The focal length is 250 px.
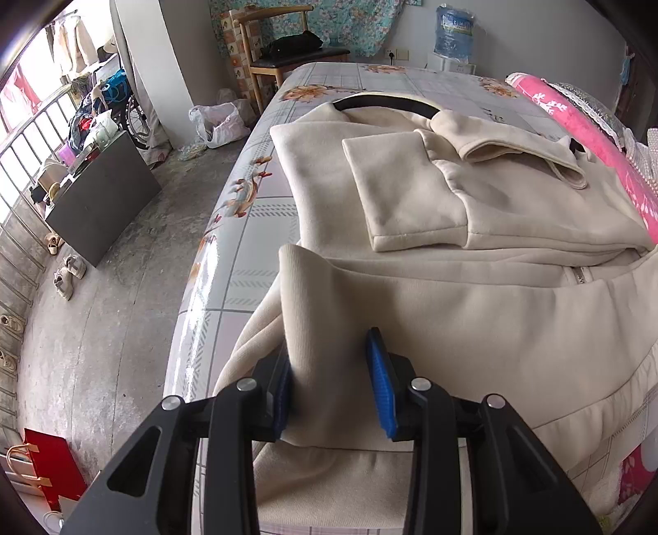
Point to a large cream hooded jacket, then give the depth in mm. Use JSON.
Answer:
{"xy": [472, 230], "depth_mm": 137}

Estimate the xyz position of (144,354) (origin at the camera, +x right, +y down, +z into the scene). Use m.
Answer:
(-0.601, 0.248, 0.632)

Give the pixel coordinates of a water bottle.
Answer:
[454,30]

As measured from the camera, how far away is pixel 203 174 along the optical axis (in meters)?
1.049

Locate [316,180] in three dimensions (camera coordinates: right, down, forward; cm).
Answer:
(-0.9, -7.1, 17.5)

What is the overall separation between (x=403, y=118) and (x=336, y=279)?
0.696ft

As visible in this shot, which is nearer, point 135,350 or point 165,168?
point 135,350

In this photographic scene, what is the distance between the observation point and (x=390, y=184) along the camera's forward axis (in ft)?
0.530

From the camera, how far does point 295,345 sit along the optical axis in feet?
0.314

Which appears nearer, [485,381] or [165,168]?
[485,381]

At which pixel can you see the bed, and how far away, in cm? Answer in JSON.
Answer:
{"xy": [246, 214], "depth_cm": 18.6}

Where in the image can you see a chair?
(295,59)

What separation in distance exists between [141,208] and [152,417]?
1.349m

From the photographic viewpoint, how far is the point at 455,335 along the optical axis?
11.3cm

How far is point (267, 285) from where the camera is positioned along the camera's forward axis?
0.153 metres

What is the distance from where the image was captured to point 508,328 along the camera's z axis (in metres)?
0.111

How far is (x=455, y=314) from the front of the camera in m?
0.116

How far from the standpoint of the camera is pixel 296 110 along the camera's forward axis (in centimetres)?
28.4

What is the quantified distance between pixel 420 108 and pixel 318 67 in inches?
15.60

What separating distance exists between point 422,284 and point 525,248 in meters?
0.086

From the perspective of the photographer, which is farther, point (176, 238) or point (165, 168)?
point (165, 168)
